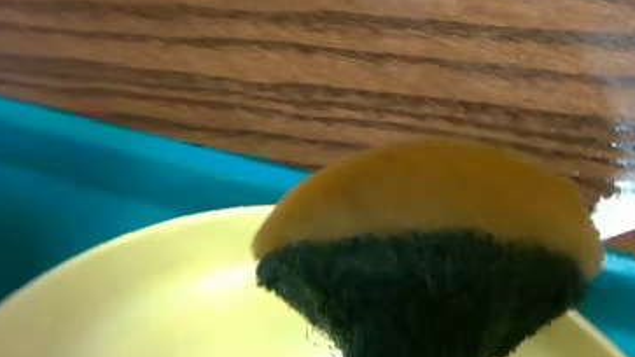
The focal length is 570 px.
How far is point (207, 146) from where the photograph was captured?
15.5 centimetres

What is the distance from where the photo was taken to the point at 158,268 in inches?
5.25

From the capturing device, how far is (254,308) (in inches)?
5.21

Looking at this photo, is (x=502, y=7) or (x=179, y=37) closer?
(x=502, y=7)

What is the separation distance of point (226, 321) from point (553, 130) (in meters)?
0.089

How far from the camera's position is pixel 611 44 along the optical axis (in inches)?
5.16

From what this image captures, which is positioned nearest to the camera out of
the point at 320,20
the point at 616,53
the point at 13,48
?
the point at 616,53

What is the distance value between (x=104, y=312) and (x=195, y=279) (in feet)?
0.075

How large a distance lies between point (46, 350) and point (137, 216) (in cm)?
3.6

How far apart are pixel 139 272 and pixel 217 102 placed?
0.049 m

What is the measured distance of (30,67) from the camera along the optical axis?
0.572 ft

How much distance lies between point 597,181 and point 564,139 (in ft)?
0.042

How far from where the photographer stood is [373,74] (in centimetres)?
14.6

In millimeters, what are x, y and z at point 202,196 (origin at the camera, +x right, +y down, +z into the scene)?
(-27, 4, 144)

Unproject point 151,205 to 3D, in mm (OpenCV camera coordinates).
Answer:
(-42, 7, 154)

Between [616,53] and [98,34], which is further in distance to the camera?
[98,34]

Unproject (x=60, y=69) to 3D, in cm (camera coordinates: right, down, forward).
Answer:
(-7.1, -3.1, 17.2)

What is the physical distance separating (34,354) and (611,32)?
15.7 cm

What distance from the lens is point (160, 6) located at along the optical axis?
0.167 meters

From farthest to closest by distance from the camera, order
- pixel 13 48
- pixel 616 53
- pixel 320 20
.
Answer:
pixel 13 48 → pixel 320 20 → pixel 616 53

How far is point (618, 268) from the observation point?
106mm

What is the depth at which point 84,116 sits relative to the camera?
0.168m
